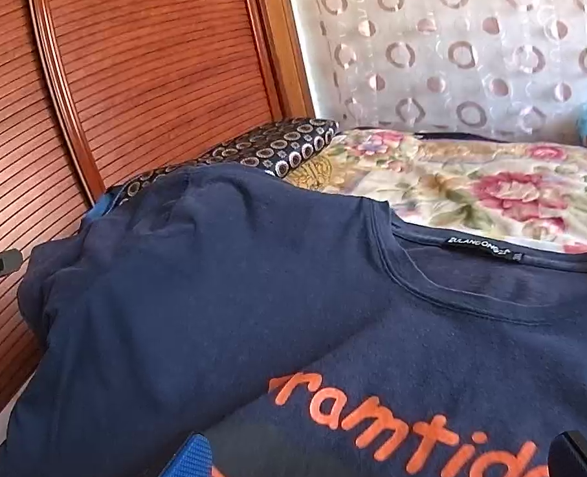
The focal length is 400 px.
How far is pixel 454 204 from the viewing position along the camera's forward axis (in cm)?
87.3

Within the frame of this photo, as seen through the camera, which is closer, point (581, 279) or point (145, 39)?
point (581, 279)

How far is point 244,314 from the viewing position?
0.278 meters

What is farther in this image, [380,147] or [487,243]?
[380,147]

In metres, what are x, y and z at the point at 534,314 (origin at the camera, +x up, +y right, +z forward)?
(-0.041, 0.139, 0.198)

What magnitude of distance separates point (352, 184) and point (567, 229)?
568mm

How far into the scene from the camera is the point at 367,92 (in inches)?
80.79

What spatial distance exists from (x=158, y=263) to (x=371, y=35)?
1.961 metres

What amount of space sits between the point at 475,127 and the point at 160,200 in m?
1.822

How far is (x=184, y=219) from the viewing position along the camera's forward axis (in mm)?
322

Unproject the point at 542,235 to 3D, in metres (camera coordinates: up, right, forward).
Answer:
(0.025, 0.493, 0.692)

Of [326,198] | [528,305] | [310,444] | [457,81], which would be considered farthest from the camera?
[457,81]

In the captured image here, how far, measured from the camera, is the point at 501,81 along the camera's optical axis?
5.242 feet

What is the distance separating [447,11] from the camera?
5.178 ft

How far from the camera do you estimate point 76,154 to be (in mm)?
807

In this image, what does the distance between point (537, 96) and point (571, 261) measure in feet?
5.630

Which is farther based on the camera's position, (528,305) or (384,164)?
(384,164)

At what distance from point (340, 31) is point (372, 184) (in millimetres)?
1327

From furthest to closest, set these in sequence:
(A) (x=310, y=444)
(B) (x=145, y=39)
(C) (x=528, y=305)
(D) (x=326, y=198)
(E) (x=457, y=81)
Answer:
(E) (x=457, y=81) > (B) (x=145, y=39) > (D) (x=326, y=198) > (C) (x=528, y=305) > (A) (x=310, y=444)

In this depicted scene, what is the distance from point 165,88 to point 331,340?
95.7cm

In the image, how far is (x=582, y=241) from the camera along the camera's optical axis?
2.112ft

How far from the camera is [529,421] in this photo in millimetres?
145

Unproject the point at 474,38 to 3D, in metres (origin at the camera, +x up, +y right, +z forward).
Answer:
(0.984, 0.765, 1.570)
